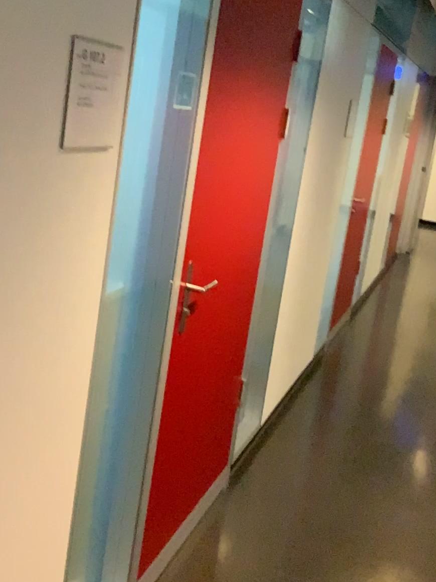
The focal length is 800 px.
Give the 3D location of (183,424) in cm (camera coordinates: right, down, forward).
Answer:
(-12, 45, 278)

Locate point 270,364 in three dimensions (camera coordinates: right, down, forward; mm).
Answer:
(259, 358, 4011)

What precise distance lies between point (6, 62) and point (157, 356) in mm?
1282

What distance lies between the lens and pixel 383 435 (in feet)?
14.0

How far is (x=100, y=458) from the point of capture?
2358 millimetres

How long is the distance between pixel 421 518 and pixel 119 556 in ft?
4.94

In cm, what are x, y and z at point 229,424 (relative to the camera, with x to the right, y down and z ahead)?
(5, 56, 342)

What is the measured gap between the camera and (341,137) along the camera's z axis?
14.8ft

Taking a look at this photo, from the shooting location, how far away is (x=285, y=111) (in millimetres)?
3371

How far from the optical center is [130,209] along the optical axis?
224 centimetres

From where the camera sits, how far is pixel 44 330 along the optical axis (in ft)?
5.44

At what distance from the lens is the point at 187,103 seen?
220 cm

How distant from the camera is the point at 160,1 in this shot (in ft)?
6.87

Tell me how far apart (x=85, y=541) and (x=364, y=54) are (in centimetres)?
327

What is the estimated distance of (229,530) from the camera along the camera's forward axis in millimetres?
3166

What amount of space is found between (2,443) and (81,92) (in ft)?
2.32

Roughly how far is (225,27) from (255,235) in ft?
3.32
